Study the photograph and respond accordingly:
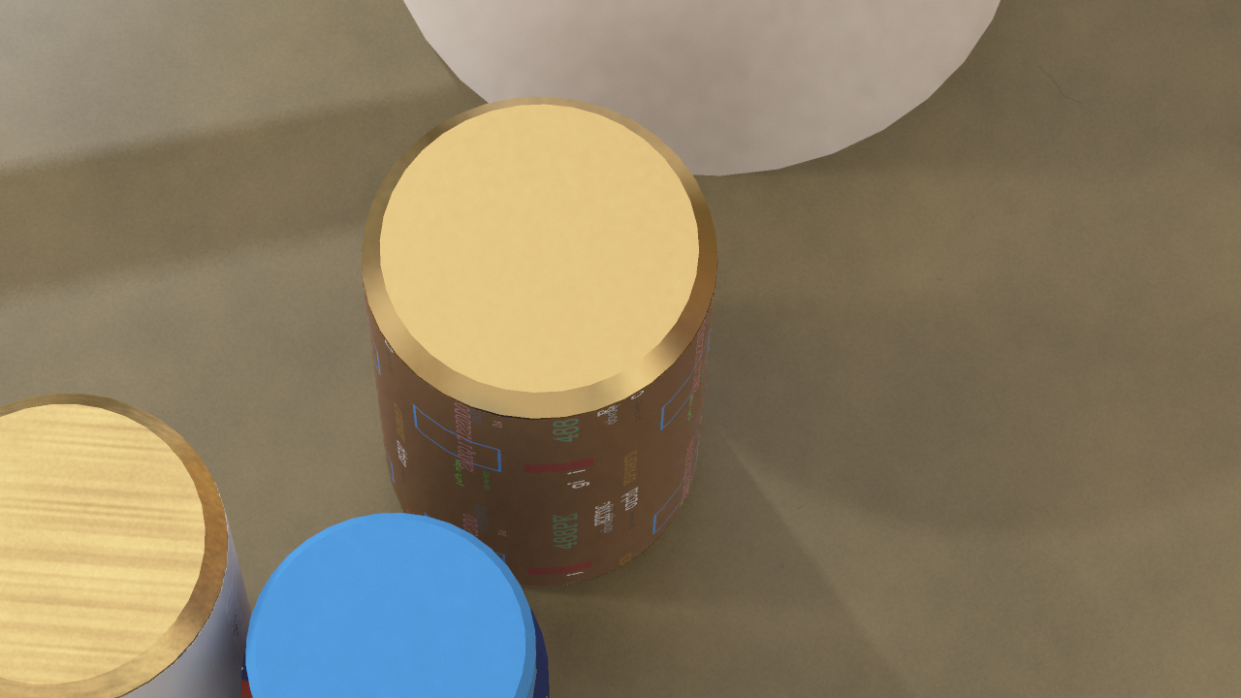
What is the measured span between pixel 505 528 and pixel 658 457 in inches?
1.55

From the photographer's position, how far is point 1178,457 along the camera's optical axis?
778mm

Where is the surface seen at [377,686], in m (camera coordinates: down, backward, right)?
(0.065, -0.631, -0.047)

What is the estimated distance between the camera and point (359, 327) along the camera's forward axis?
2.585 feet

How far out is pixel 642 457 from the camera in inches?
27.69

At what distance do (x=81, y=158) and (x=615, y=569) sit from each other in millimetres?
170

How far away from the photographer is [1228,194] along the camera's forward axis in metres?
0.81

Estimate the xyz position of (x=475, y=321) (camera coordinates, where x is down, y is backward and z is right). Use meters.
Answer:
(-0.006, -0.668, -0.030)

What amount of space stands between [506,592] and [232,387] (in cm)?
16.3

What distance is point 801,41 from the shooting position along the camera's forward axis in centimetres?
74.5

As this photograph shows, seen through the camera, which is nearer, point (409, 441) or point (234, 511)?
point (409, 441)

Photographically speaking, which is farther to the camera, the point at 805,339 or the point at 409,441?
the point at 805,339

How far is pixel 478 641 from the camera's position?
63.5 cm

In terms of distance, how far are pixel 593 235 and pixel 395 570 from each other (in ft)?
0.28

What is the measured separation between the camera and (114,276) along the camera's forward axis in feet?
2.60

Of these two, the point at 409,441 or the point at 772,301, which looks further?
the point at 772,301

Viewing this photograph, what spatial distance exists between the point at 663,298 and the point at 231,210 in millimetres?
167

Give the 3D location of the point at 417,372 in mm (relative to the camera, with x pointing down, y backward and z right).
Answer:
(5, -668, -41)

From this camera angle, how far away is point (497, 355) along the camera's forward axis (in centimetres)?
66.5

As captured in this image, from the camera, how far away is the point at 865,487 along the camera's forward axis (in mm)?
773

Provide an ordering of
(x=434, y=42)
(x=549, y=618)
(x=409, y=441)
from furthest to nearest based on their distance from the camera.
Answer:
1. (x=434, y=42)
2. (x=549, y=618)
3. (x=409, y=441)

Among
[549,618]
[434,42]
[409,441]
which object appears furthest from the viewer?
[434,42]

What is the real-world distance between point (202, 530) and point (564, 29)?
0.564 ft
